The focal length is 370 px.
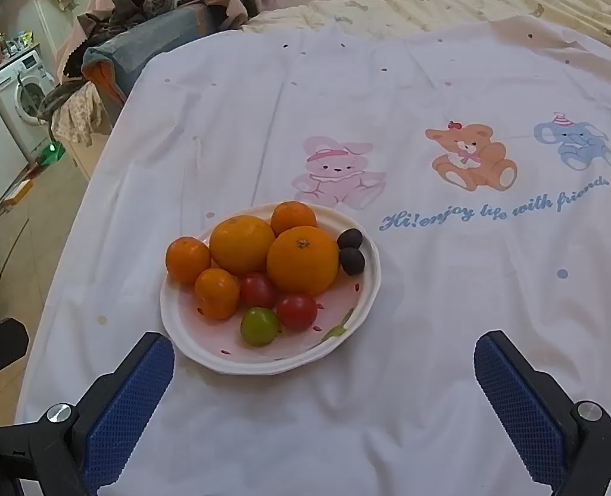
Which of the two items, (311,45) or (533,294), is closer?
(533,294)

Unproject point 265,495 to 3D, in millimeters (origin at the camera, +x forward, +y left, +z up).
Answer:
(198, 28, -161)

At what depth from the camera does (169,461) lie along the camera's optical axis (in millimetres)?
223

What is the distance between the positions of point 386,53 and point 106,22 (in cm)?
74.7

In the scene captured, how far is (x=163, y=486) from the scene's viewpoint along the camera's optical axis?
8.09 inches

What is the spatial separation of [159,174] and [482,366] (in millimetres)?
473

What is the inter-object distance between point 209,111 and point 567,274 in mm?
572

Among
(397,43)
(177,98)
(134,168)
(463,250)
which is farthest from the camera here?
(397,43)

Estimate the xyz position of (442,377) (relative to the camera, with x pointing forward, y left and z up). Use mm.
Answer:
(236, -95, -93)

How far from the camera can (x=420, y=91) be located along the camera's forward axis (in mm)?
527

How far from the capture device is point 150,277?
1.159 feet

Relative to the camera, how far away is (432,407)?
223 millimetres

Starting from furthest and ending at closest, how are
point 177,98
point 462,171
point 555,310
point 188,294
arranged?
point 177,98, point 462,171, point 188,294, point 555,310

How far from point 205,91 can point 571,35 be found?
0.797 metres

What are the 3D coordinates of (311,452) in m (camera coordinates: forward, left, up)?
(0.221, -0.003, -0.139)

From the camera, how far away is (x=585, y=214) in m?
0.286

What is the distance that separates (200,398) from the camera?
0.262 metres

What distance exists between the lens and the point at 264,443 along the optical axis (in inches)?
9.10

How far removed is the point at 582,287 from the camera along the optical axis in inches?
9.56

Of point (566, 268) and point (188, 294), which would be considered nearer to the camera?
point (566, 268)

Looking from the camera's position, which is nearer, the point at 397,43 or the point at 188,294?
the point at 188,294

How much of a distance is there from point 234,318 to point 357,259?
0.120 meters

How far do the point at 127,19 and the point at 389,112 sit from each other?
73.7 cm
